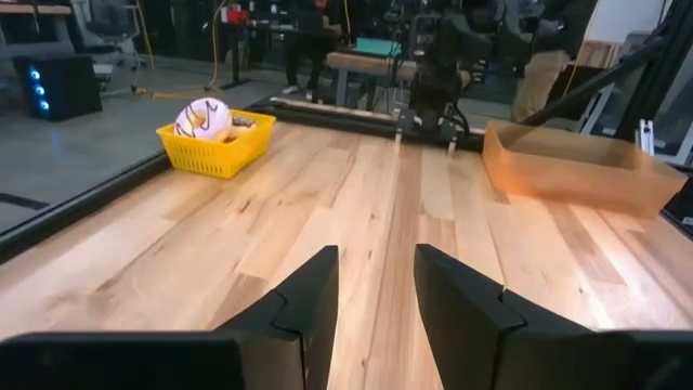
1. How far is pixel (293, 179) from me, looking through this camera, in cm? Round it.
Maybe 52 cm.
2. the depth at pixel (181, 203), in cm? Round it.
The depth is 43 cm.
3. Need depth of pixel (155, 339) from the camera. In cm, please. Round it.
3 cm, roughly.
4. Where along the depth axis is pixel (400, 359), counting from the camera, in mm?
Its depth is about 263 mm.
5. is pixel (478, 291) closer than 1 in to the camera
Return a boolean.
False
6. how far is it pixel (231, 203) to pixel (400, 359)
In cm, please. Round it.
Around 28 cm, point to point.
